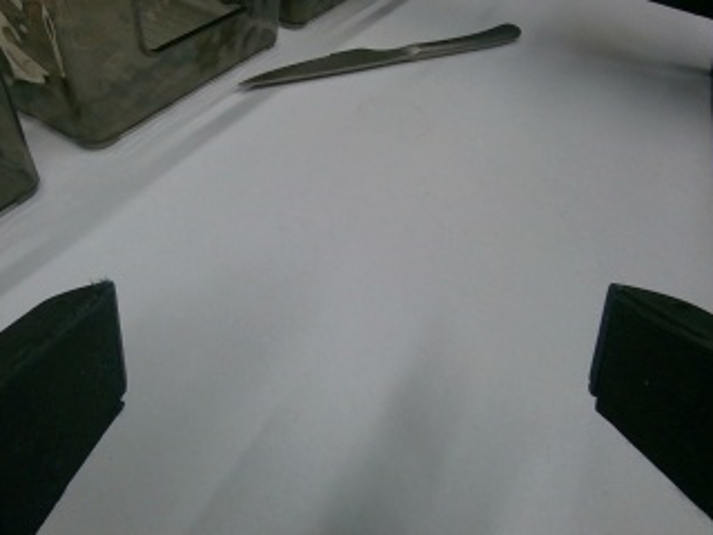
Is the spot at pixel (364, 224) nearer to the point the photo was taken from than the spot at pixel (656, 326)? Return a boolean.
False
